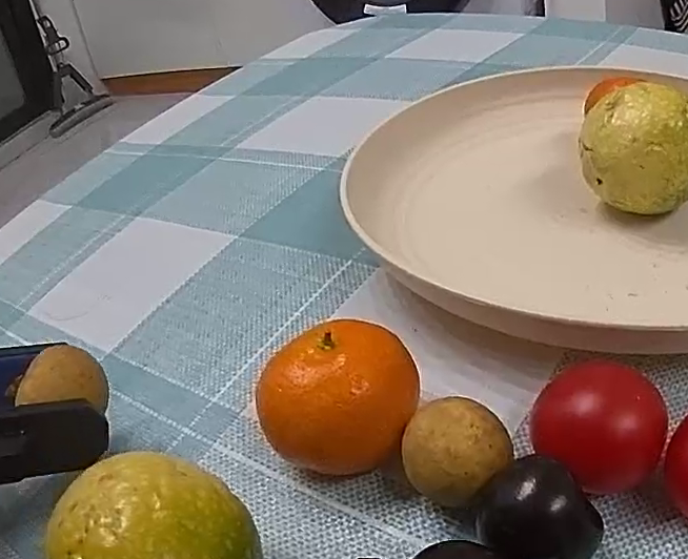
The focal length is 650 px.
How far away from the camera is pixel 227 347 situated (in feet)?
0.708

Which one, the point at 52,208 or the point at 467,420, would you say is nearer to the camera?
the point at 467,420

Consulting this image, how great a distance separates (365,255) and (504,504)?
5.33 inches

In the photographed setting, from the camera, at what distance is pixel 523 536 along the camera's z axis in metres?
0.114

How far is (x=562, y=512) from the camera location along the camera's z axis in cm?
11.3

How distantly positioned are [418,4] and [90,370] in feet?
4.065

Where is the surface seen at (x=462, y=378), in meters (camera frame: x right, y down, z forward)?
(0.033, 0.028, 0.179)

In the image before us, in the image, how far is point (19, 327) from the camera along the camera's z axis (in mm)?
270

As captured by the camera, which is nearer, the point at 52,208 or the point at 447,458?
the point at 447,458

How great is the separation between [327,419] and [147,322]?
0.123 metres

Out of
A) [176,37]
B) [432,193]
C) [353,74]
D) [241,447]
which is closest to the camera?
[241,447]

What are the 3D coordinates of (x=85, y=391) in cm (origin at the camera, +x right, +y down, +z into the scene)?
(-7.1, 2.7, 16.5)

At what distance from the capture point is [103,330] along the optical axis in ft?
0.806

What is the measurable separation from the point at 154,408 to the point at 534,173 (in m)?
0.172

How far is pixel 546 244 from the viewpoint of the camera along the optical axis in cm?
21.6

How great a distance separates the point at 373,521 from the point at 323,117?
0.270 m

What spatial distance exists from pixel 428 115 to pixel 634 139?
0.109 m

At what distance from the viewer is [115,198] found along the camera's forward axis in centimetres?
35.3

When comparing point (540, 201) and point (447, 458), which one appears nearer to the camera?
point (447, 458)

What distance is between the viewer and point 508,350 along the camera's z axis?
18.4 centimetres

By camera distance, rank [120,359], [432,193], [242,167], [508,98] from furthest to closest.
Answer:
[242,167]
[508,98]
[432,193]
[120,359]

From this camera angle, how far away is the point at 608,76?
0.286m

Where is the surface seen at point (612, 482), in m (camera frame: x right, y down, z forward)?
(0.056, 0.042, 0.122)
